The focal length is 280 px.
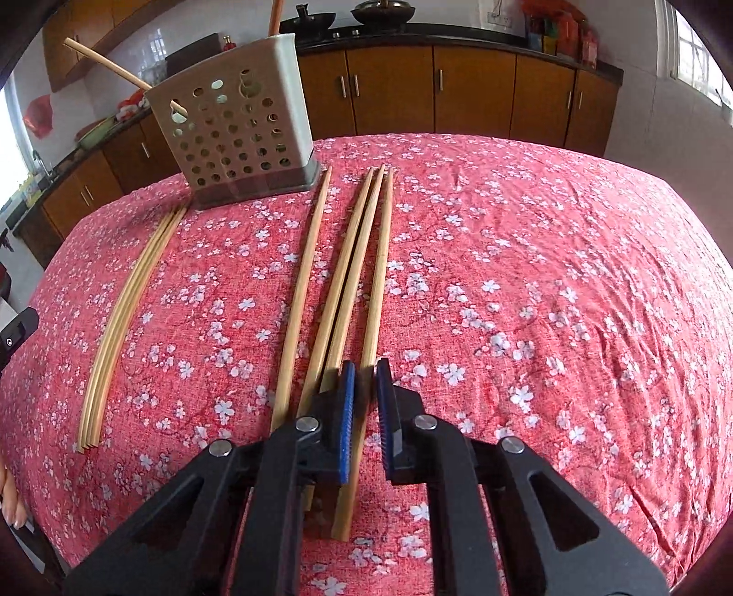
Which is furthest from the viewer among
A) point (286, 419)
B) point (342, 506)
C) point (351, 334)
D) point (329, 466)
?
point (351, 334)

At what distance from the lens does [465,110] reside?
3.435ft

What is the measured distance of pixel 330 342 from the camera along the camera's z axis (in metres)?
0.137

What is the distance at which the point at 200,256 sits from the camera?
0.640 ft

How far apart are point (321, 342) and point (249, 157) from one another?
17.4 centimetres

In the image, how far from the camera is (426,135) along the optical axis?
0.294m

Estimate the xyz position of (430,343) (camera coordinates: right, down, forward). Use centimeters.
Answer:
(3.1, 2.2, 13.3)

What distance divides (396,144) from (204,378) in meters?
0.286

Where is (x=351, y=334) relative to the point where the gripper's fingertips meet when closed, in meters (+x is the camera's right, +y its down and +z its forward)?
(-0.008, -0.018, 0.012)

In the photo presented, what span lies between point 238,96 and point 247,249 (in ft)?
0.396

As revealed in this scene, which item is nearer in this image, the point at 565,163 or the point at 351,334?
the point at 351,334

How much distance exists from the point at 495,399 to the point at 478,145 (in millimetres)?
284

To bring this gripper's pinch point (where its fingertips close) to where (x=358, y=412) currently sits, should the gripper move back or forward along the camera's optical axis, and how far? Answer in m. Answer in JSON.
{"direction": "back", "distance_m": 0.020}

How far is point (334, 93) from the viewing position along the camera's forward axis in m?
0.993

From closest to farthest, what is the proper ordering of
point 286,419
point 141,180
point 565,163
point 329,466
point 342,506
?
point 329,466 < point 342,506 < point 286,419 < point 565,163 < point 141,180

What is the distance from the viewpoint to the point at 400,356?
0.131m

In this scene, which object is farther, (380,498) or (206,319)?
(206,319)

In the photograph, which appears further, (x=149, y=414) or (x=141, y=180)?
(x=141, y=180)

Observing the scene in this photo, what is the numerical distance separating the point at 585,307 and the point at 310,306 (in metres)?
0.165

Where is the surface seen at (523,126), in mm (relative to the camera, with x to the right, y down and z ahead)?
(798, -863, 1071)

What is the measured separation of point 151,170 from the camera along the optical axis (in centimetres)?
113.8

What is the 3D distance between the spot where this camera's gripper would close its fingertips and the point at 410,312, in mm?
40

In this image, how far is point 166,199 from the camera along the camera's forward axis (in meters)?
0.278

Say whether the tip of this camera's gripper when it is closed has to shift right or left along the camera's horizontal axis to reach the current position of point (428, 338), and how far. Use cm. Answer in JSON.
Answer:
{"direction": "right", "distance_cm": 2.9}

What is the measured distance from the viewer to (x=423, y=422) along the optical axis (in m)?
0.072

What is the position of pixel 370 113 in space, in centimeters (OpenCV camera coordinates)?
(2.3, -82.6, 108.1)

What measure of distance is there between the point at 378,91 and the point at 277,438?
4.321ft
